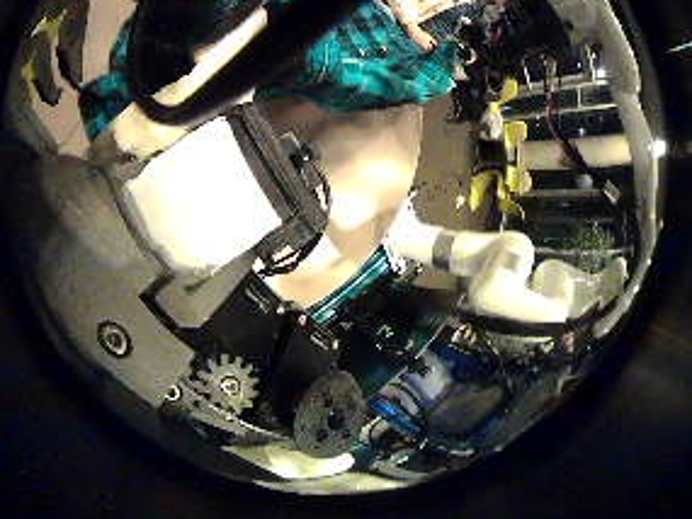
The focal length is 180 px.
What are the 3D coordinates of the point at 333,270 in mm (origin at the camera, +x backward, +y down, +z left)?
(-346, 20, 21)

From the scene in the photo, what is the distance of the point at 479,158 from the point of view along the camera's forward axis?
224.7cm

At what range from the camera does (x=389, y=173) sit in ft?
1.11

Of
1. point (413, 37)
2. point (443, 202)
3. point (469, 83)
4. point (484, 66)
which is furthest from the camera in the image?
point (443, 202)

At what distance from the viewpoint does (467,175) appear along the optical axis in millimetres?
2086

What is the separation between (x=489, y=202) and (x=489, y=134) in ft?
4.20

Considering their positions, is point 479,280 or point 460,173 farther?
point 460,173

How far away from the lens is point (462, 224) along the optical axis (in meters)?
2.33

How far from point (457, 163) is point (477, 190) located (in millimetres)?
662

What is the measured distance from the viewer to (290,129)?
0.20 meters

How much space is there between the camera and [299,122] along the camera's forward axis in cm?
20.7

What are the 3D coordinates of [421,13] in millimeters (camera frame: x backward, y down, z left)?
(-232, -889, -363)

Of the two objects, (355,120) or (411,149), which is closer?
(355,120)

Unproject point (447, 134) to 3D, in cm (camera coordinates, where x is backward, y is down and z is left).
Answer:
(-158.0, -124.6, -121.1)

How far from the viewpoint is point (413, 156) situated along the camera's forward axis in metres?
0.36

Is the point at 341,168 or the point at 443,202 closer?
the point at 341,168

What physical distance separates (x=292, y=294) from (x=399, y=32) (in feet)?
2.12

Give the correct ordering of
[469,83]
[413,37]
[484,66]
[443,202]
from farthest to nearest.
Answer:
[443,202], [413,37], [469,83], [484,66]

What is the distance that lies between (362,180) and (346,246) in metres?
0.12

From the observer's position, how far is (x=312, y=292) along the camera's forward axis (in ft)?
1.11

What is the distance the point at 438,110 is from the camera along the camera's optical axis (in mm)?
1376

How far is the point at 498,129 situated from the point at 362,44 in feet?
12.39

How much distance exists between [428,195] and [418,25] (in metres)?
1.48
